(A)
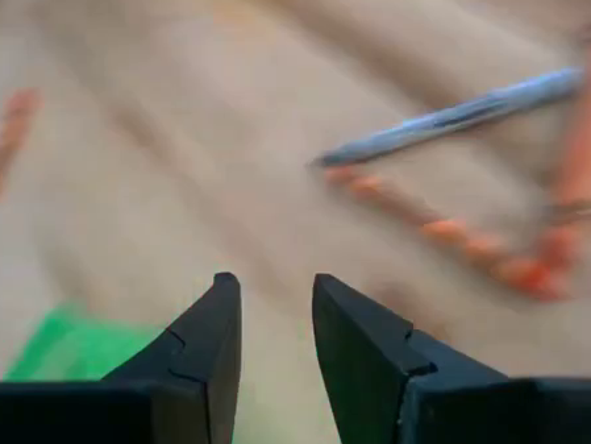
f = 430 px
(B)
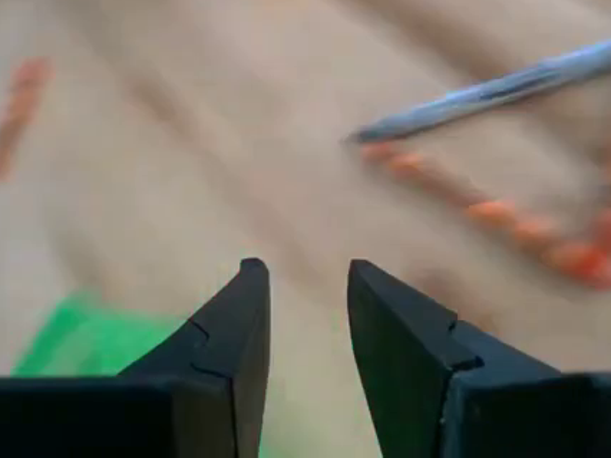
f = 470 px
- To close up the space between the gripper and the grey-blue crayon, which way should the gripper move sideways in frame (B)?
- Right.
